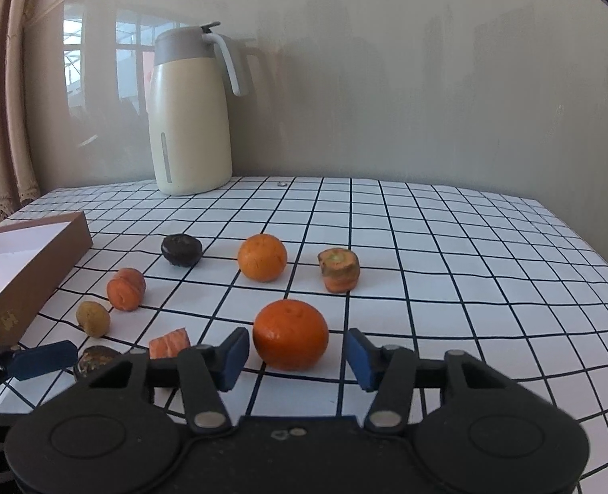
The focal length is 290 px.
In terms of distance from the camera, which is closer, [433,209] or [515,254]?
[515,254]

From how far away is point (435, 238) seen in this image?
1.003 ft

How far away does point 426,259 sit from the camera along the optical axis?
0.270 meters

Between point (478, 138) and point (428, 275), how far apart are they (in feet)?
1.143

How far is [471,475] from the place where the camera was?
0.034 meters

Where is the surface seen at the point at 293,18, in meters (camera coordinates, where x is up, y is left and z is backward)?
(0.382, 0.015, -0.391)

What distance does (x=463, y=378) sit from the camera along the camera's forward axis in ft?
0.228

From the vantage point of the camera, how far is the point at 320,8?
1.235ft

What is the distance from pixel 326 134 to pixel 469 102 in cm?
26.0

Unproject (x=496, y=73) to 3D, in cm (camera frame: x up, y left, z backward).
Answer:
(30.7, -33.2, -37.3)

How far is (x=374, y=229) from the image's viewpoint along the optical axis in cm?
32.6

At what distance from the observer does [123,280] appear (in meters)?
0.199

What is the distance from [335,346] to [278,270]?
80 mm

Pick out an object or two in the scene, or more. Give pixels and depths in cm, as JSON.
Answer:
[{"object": "cream thermos jug", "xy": [189, 111], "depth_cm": 38.2}, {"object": "mandarin", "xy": [291, 334], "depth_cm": 13.2}]

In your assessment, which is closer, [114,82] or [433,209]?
[433,209]

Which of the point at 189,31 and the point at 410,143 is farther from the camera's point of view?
the point at 410,143

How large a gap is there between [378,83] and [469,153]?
0.654 feet

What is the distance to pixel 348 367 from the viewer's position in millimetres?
165
